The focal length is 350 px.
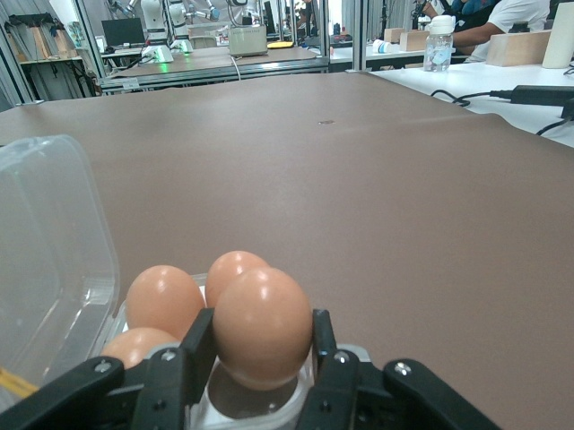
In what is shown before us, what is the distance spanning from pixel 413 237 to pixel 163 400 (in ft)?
0.857

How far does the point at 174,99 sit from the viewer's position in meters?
1.021

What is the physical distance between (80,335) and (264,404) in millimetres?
99

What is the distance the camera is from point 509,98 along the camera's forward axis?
0.734 m

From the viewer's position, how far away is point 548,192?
1.187ft

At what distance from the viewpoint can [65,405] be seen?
0.283 feet

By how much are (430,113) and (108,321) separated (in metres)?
0.669

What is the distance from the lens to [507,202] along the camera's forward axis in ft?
1.144

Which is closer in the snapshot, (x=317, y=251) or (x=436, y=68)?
(x=317, y=251)

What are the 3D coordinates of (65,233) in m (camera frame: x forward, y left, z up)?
(0.159, 0.103, -0.008)

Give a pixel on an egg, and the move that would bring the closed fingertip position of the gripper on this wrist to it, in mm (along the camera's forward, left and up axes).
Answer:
(262, 327), offset (-35, -1, 18)

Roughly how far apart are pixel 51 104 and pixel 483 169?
1.300m

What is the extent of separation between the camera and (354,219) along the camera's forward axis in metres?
0.341

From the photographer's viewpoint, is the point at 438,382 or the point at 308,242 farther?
the point at 308,242

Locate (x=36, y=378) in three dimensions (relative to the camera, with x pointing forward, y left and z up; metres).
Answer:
(0.139, 0.102, -0.066)

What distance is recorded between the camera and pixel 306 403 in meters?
0.095

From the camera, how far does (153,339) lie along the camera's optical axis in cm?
14.4

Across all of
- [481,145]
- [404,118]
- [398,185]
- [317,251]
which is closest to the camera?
[317,251]
